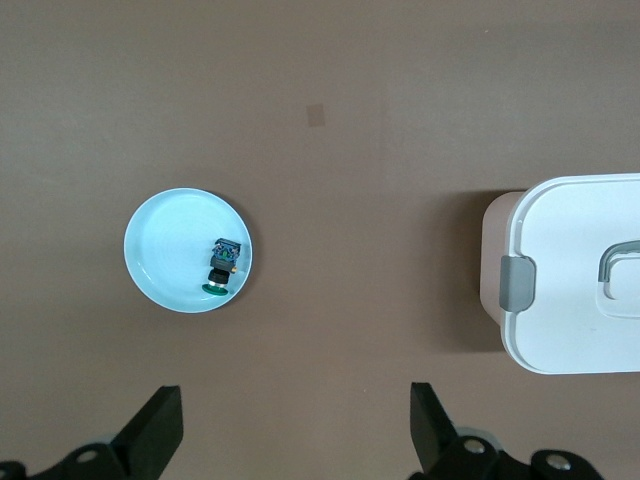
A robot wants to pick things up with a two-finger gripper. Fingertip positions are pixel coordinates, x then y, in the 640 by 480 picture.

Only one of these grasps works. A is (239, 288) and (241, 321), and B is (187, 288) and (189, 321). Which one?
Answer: B

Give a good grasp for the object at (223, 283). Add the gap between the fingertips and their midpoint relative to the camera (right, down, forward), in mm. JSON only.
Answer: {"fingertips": [[202, 268], [228, 307]], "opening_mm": 70, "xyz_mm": [-161, 66, 580]}

